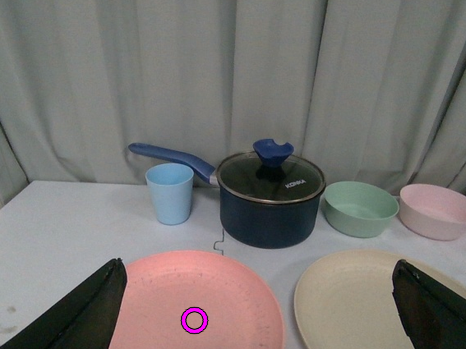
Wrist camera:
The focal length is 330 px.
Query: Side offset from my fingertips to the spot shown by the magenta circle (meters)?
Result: Roughly 0.042 metres to the left for the spot shown by the magenta circle.
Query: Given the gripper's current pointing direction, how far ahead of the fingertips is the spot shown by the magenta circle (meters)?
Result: Looks like 0.181 metres.
